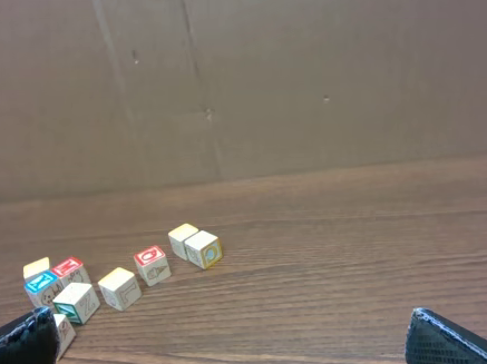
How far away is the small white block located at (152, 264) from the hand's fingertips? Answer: 0.33 m.
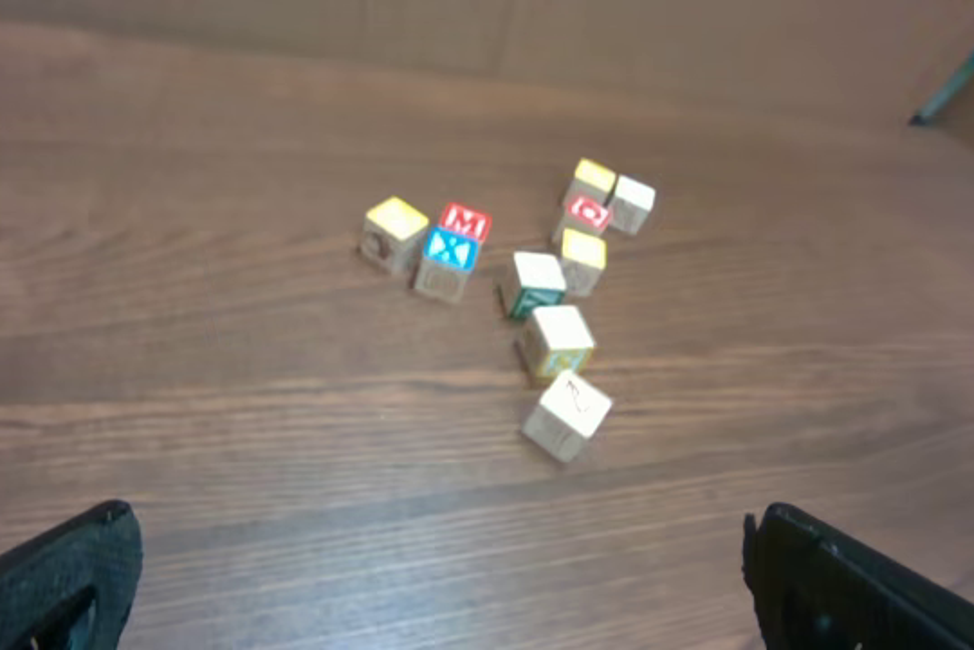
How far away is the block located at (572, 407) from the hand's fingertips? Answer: 0.22 m.
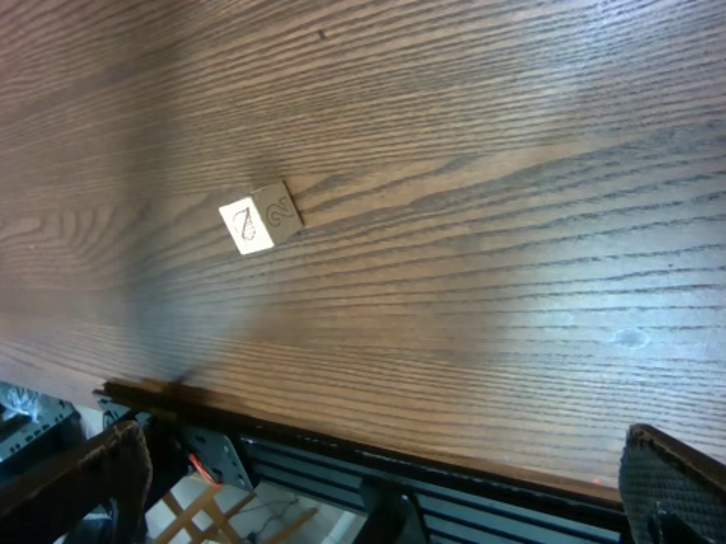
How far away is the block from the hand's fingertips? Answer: 0.20 m.
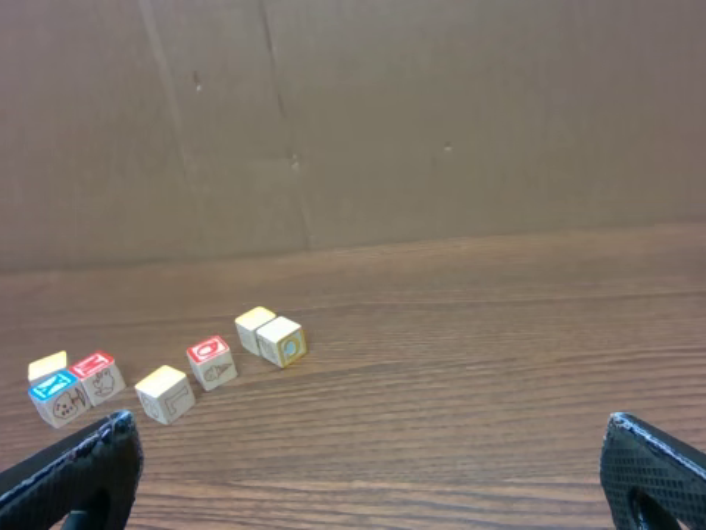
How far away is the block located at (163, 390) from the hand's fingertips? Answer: 0.32 m.
